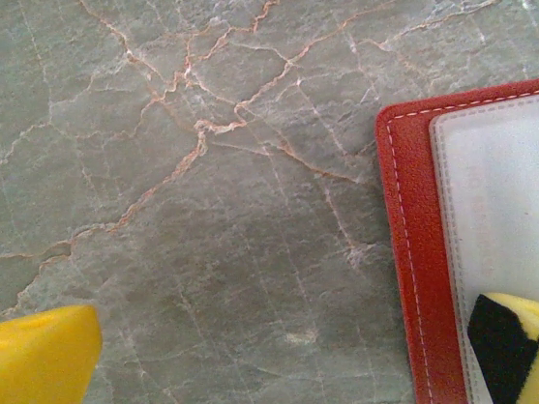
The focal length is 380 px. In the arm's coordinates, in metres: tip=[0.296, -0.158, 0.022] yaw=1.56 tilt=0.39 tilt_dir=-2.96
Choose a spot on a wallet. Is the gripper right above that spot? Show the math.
Wallet: at (488, 167)
Spot straight below the gripper: (288, 293)
Offset right in the picture ≈ 0.049 m
Offset up in the picture ≈ 0.036 m
Picture right, in the arm's axes = (cos(yaw), sin(yaw)) = (cos(1.56), sin(1.56)) = (0.011, 1.000)
Picture up, in the arm's axes = (-sin(yaw), cos(yaw)) = (-1.000, 0.011)
Move = offset right · picture right + offset up · picture up = 0.049 · (0.011, 1.000) + 0.036 · (-1.000, 0.011) = (-0.035, 0.049) m
Target = tip + move = (0.296, -0.158) + (-0.035, 0.049) = (0.261, -0.109) m
Distance to move = √((-0.035)² + 0.049²) = 0.060 m
Lined up (within 0.02 m)? 0.060 ≥ 0.02, so no
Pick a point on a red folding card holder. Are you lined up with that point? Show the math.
Red folding card holder: at (404, 135)
Spot straight below the gripper: (288, 293)
Offset right in the picture ≈ 0.031 m
Offset up in the picture ≈ 0.043 m
Picture right, in the arm's axes = (cos(yaw), sin(yaw)) = (cos(1.56), sin(1.56)) = (0.011, 1.000)
Picture up, in the arm's axes = (-sin(yaw), cos(yaw)) = (-1.000, 0.011)
Move = offset right · picture right + offset up · picture up = 0.031 · (0.011, 1.000) + 0.043 · (-1.000, 0.011) = (-0.043, 0.031) m
Target = tip + move = (0.296, -0.158) + (-0.043, 0.031) = (0.253, -0.127) m
Distance to move = √((-0.043)² + 0.031²) = 0.053 m
Lined up (within 0.02 m)? 0.053 ≥ 0.02, so no
